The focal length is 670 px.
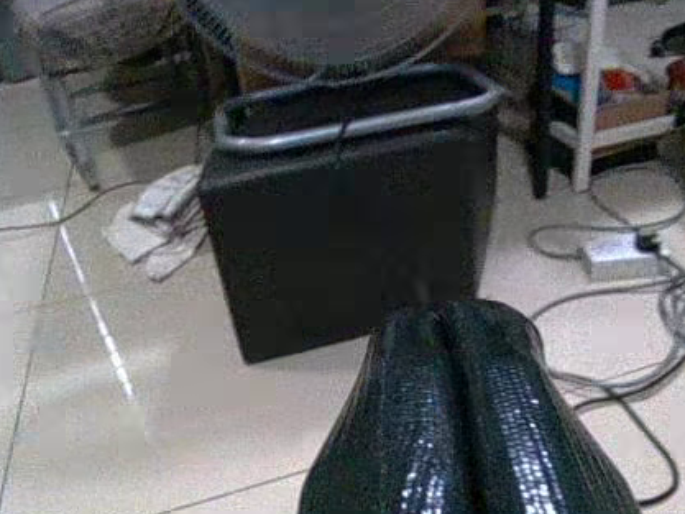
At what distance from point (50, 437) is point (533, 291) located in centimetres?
77.2

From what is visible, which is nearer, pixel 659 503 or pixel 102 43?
pixel 659 503

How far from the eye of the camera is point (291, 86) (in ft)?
3.352

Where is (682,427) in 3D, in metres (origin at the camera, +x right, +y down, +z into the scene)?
(0.443, 0.223, 0.850)

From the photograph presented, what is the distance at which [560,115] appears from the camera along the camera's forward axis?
4.542 ft

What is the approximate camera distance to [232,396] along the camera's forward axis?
99.4 cm

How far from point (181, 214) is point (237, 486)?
630mm

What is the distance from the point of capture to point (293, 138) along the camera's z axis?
0.905m

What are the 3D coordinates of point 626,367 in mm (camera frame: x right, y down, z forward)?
(410, 159, 950)

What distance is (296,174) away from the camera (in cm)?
89.6

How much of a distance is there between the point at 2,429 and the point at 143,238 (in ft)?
1.554

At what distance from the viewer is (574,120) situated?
134.4 cm

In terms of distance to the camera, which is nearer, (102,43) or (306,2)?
(306,2)

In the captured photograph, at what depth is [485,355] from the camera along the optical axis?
7.4cm

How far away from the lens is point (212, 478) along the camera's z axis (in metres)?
0.878

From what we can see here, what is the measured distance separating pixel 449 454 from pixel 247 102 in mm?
1012

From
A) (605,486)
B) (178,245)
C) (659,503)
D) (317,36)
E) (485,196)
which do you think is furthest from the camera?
(178,245)

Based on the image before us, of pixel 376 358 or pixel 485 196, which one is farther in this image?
pixel 485 196

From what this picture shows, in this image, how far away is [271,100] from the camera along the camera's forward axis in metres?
1.024

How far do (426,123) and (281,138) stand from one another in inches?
7.85

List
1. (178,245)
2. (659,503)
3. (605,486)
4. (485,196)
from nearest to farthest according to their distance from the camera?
(605,486)
(659,503)
(485,196)
(178,245)

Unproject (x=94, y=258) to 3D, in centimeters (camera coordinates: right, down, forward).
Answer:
(-48.5, 0.4, 135.6)
